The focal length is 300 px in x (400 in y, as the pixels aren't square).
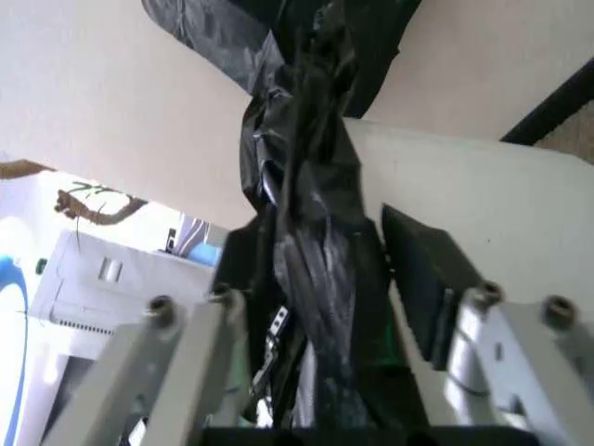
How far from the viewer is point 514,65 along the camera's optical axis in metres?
0.46

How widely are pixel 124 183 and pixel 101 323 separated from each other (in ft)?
2.39

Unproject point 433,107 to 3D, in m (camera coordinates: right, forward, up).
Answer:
(0.246, 0.526, 0.154)

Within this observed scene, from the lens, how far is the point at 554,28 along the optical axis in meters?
0.42

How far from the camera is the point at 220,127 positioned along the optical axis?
59.2 cm

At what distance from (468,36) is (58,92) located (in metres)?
0.70

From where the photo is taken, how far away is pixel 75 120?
600mm

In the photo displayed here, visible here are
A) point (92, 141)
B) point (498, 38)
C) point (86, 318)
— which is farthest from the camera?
point (86, 318)

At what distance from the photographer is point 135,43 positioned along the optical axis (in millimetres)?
479

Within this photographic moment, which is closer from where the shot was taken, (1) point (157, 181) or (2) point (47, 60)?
(2) point (47, 60)

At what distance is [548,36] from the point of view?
0.42m

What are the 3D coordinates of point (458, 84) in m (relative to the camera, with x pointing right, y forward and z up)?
(0.270, 0.490, 0.172)

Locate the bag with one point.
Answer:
[321, 278]

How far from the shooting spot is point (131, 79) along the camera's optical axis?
0.53m

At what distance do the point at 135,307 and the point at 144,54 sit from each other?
40.94 inches

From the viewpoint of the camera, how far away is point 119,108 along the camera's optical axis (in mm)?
573

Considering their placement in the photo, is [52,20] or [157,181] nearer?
[52,20]

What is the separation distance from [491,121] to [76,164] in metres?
0.88
